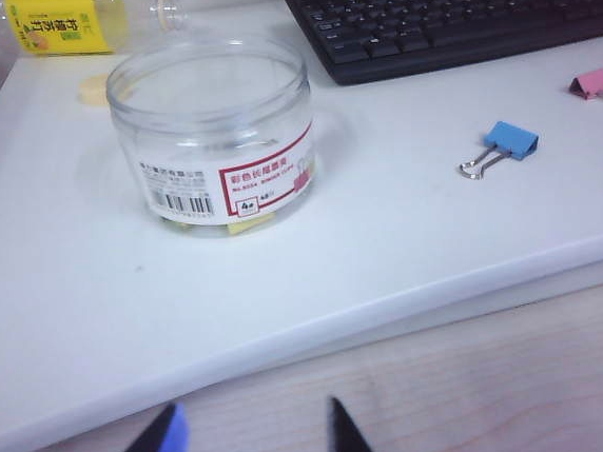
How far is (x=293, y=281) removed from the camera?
0.708ft

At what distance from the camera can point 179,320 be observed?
20.5 centimetres

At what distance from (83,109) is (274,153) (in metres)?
0.209

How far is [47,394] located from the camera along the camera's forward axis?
0.183m

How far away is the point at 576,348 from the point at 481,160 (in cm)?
10.9

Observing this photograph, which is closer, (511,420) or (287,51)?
(511,420)

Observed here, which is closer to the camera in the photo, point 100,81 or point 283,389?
point 283,389

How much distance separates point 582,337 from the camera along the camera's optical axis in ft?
0.810

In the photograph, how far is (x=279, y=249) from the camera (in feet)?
0.763

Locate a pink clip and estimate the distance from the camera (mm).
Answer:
[592,82], 311 mm

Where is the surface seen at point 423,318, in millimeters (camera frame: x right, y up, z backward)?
(59, -45, -234)

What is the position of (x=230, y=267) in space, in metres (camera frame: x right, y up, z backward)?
(-0.034, -0.019, -0.226)

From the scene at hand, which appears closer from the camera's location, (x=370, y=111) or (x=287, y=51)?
(x=287, y=51)

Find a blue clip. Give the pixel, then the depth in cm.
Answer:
(511, 140), 27.5 cm

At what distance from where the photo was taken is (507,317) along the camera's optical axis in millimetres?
257

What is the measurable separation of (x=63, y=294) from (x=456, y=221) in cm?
18.9

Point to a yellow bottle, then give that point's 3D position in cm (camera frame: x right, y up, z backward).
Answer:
(61,31), at (-21.1, 17.2, -42.3)

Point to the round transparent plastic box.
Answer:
(210, 128)

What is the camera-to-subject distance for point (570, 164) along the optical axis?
26.2 cm

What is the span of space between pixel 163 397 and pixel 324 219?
4.42 inches

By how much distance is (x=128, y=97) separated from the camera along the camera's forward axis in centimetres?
23.4
